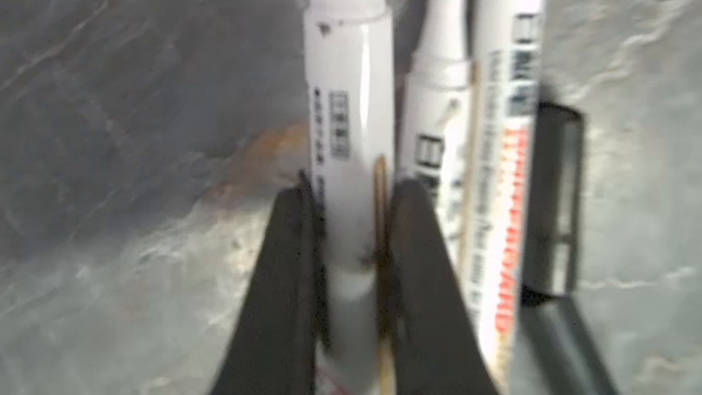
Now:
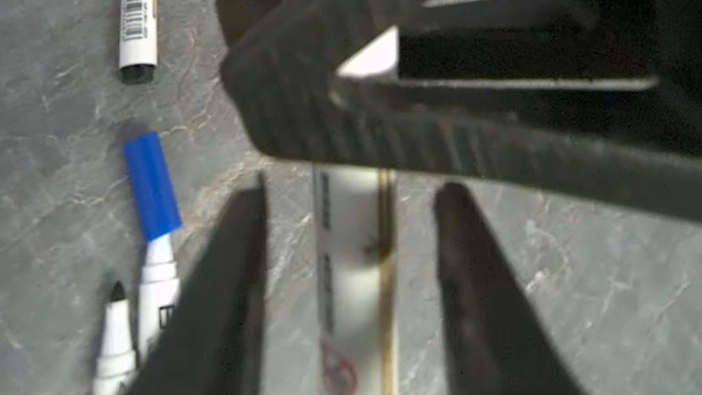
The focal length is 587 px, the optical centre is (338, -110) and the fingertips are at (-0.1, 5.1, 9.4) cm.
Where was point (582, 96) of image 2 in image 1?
out of view
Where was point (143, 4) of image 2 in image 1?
out of view
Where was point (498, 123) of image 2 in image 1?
out of view
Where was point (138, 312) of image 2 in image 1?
[478, 10]
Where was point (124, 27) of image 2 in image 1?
out of view
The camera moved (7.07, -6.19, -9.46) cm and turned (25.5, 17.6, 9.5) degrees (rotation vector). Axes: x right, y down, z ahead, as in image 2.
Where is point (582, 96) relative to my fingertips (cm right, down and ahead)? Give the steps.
Same point in image 1: out of view, so can't triangulate
Estimated depth ≈ 8.0 cm
Right of the camera ≈ 3.3 cm
Down from the camera ≈ 2.6 cm
Offset = (right, down, depth) − fingertips = (3.3, 2.6, 8.0) − (-0.1, 5.1, 9.4) = (3.4, -2.5, -1.4) cm
Between the fingers? no
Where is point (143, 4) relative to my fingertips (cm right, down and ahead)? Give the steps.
Same point in image 1: out of view, so can't triangulate
Estimated depth ≈ 24.1 cm
Right of the camera ≈ -8.0 cm
Down from the camera ≈ 4.4 cm
Offset = (right, down, depth) − fingertips = (-8.0, 4.4, 24.1) − (-0.1, 5.1, 9.4) = (-7.9, -0.7, 14.7) cm
Between the fingers? no
